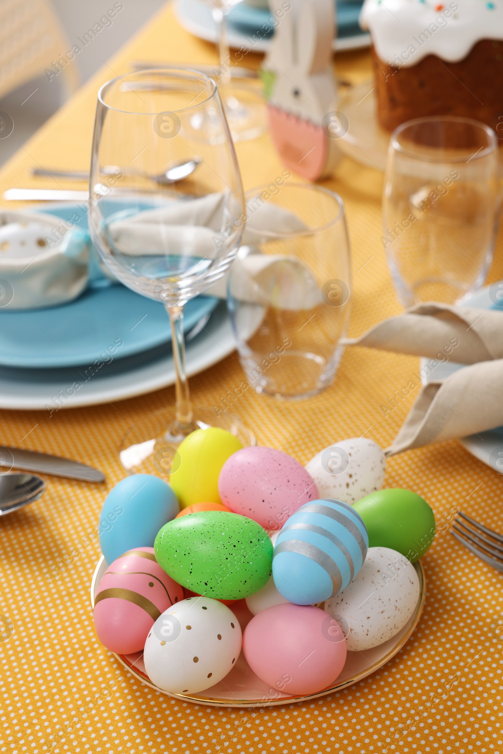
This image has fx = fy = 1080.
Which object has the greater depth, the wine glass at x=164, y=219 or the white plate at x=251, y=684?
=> The wine glass
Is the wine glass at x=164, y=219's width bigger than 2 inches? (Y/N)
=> Y
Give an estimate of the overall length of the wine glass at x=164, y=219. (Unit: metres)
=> 0.225 metres
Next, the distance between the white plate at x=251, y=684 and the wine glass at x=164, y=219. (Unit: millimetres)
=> 264 millimetres
